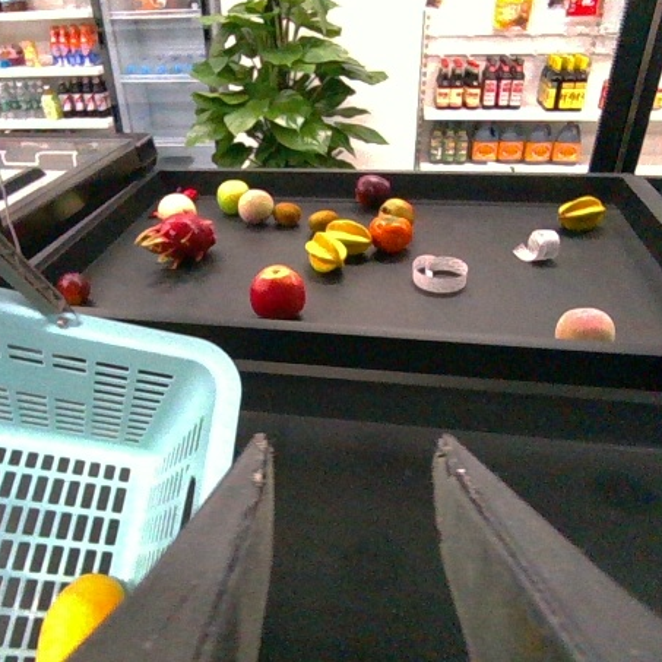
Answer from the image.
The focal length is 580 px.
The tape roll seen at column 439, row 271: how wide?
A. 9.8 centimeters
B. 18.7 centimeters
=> A. 9.8 centimeters
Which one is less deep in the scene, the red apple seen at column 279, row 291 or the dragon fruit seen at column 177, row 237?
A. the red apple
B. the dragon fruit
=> A. the red apple
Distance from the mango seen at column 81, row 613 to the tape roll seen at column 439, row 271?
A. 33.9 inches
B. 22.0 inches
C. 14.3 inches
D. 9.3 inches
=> A. 33.9 inches
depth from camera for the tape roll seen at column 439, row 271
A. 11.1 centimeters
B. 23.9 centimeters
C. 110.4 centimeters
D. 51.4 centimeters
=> C. 110.4 centimeters
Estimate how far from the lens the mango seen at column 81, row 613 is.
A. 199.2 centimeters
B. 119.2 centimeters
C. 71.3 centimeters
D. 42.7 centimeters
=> D. 42.7 centimeters
